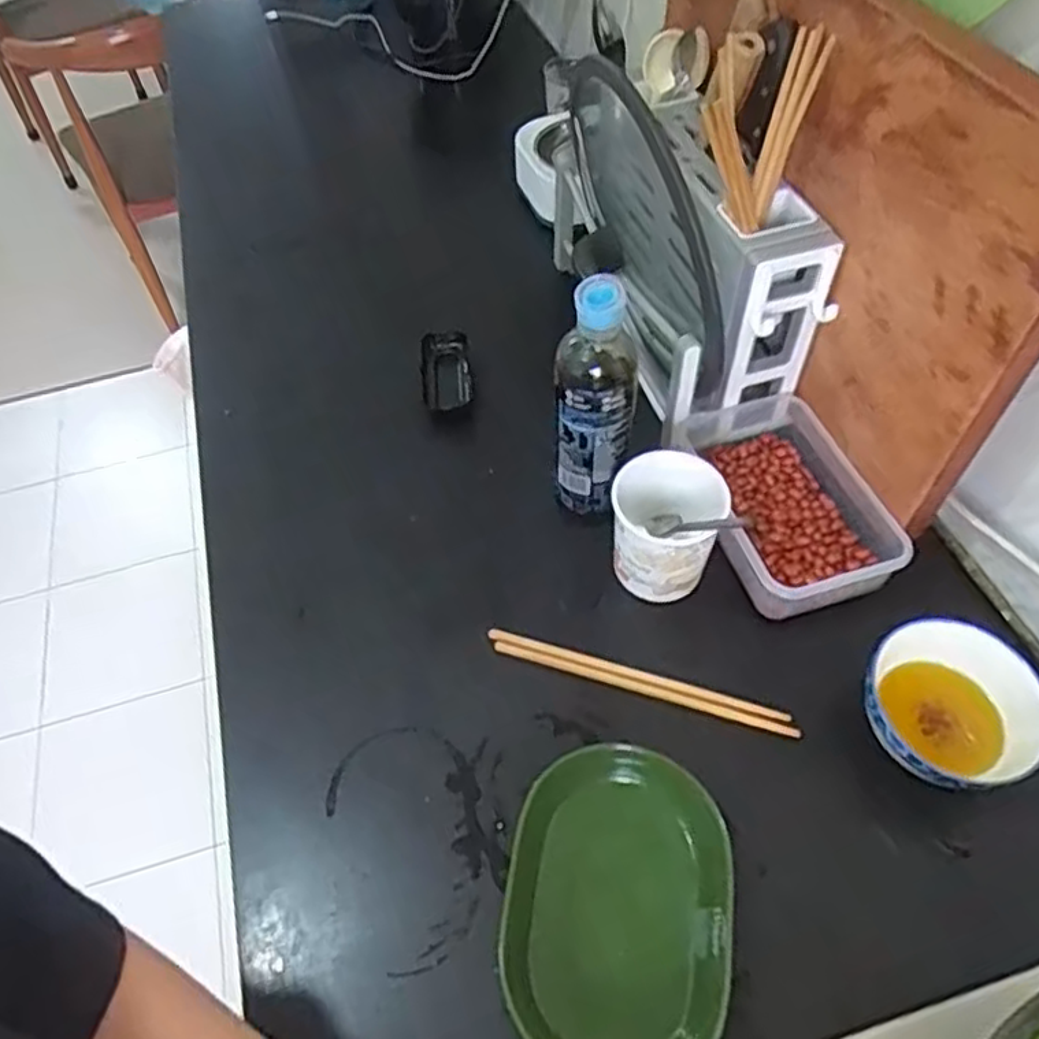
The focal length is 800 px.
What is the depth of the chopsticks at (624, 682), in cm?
62.5
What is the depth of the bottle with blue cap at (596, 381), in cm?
63.0
